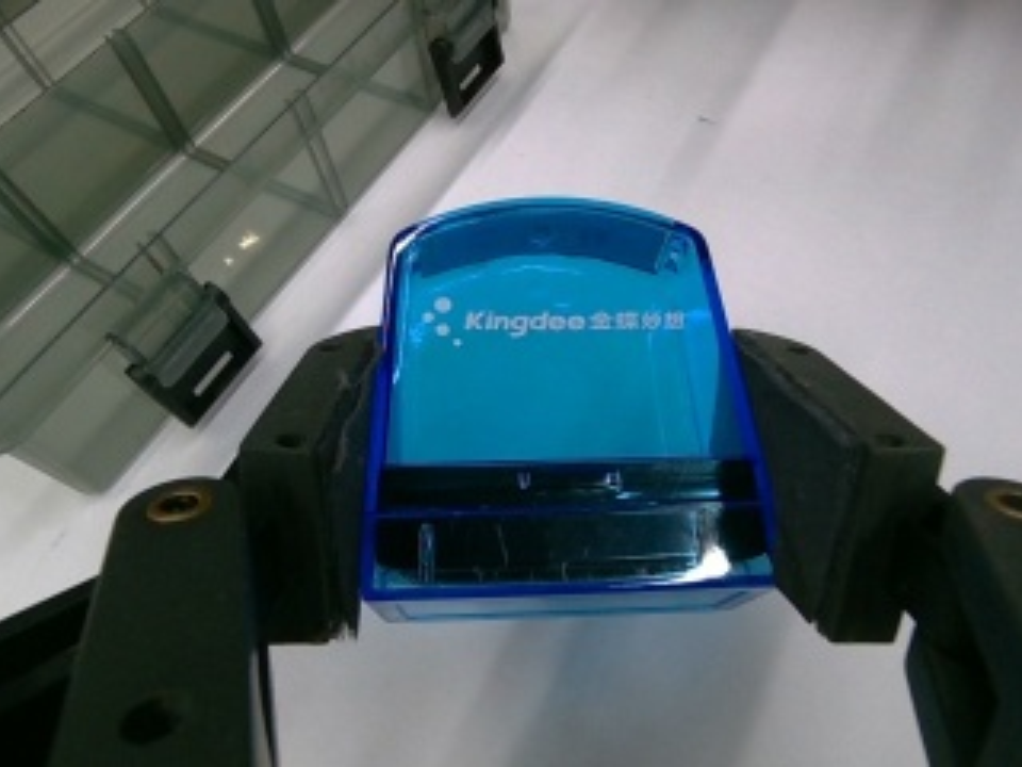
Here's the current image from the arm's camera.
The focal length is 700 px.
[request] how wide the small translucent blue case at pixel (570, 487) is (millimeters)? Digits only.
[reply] 50
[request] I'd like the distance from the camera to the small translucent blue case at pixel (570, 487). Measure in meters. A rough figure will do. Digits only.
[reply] 0.09
